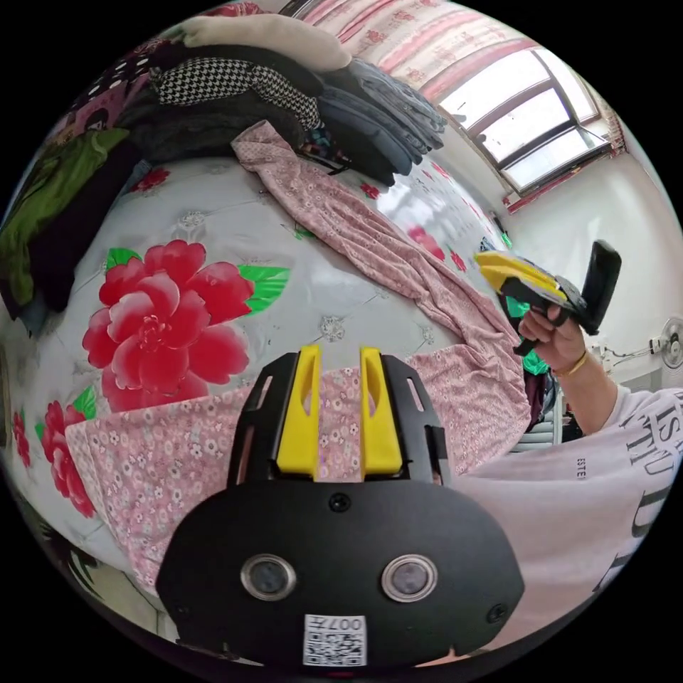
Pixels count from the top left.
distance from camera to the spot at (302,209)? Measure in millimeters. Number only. 246
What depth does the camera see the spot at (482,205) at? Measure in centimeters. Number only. 136.4
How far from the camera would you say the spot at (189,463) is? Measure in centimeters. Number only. 12.3
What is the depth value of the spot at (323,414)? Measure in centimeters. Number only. 20.0
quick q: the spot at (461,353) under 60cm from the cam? yes
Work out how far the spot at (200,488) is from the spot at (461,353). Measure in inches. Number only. 16.9
